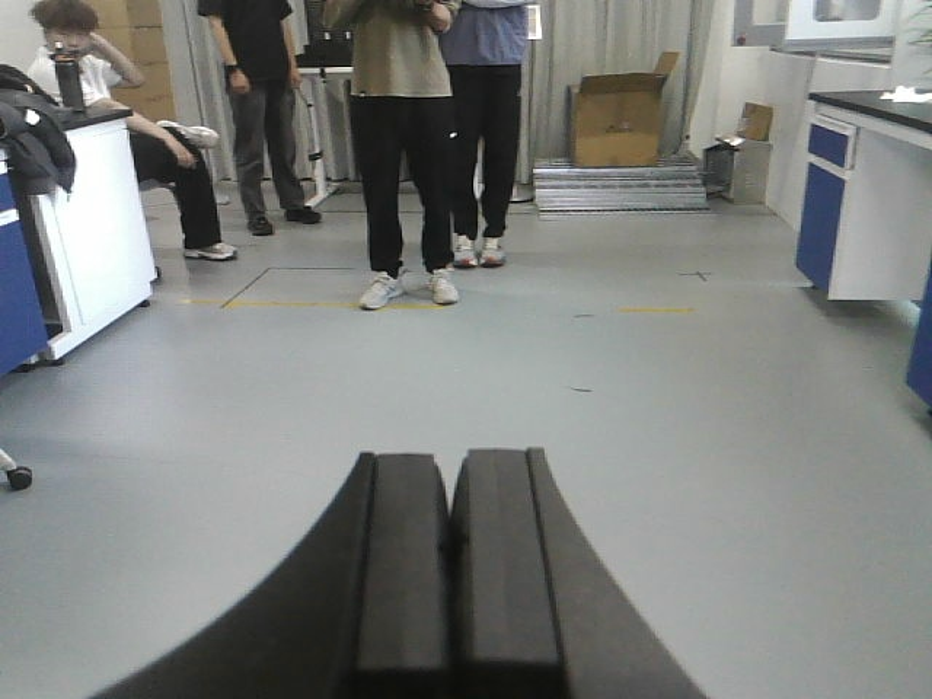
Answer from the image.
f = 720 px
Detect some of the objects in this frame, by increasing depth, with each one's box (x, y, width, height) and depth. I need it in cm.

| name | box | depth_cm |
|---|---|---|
| blue lab cabinet | [907, 272, 25, 134] | 186.8 |
| black backpack | [0, 64, 76, 131] | 220.7 |
| blue lab cabinet | [797, 124, 56, 167] | 249.9 |
| black bottle | [51, 42, 35, 70] | 257.2 |
| white lab cabinet | [32, 118, 124, 242] | 260.5 |
| small cardboard box | [737, 102, 36, 39] | 416.7 |
| stack of metal profiles | [533, 156, 176, 61] | 417.9 |

